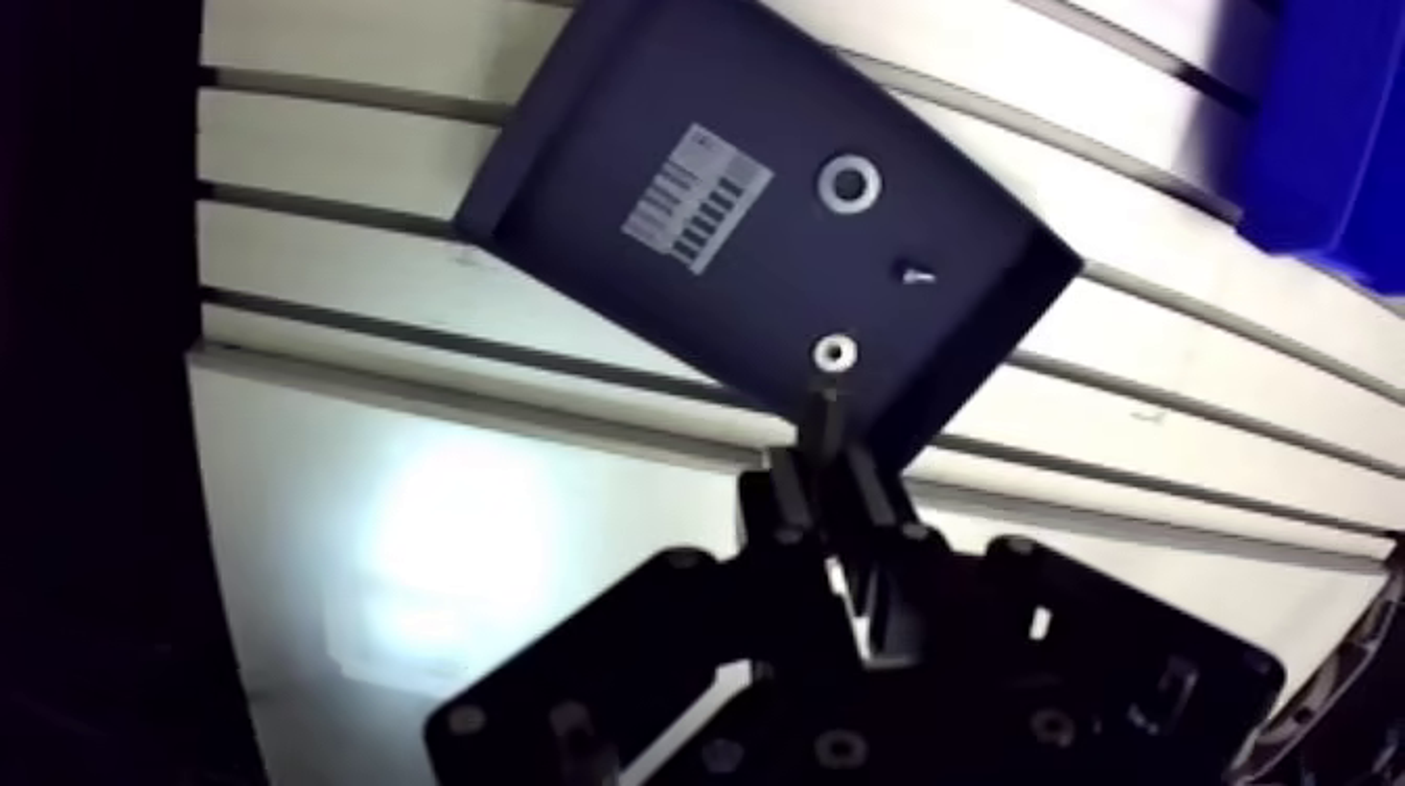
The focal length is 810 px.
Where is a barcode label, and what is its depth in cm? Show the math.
Pixel: (701, 195)
Edges: (662, 254), (735, 144)
Span in pixels = sqrt((735 - 662)^2 + (254 - 144)^2) = 132 px
Real span: about 5.1 cm
Distance = focal length * real span / span in pixels = 810 * 5.1 / 132 = 31.3 cm
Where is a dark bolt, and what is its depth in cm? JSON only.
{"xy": [831, 419], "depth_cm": 16.8}
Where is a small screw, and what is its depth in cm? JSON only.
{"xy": [918, 268], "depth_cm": 30.8}
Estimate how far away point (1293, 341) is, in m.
0.339
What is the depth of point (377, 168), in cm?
29.2
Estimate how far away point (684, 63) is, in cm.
26.7
